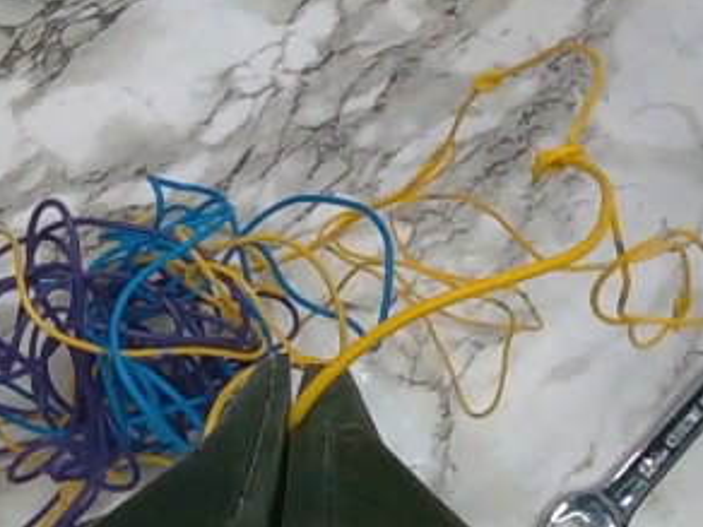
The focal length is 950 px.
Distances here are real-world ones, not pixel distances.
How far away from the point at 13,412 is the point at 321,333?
0.305 ft

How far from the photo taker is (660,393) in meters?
0.308

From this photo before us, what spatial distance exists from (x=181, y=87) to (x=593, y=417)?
174 mm

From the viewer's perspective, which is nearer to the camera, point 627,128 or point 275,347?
point 275,347

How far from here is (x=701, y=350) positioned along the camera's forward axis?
0.318 metres

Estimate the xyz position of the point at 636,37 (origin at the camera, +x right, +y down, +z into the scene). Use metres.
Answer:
(0.112, -0.089, 0.370)

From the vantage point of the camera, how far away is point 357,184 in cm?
31.8

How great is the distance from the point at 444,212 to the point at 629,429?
93mm

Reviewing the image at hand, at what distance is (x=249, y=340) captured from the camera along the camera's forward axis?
0.888 feet

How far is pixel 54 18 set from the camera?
0.320 m

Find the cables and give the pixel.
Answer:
[136,318]

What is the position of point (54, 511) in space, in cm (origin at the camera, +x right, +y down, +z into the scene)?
(-8.1, 6.8, 25.6)

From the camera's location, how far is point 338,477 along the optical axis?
0.310 feet

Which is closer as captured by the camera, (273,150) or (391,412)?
(391,412)

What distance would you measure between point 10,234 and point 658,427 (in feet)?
0.693

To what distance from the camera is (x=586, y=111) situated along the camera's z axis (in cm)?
34.9

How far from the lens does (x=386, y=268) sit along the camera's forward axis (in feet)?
1.000

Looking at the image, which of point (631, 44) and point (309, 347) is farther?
point (631, 44)
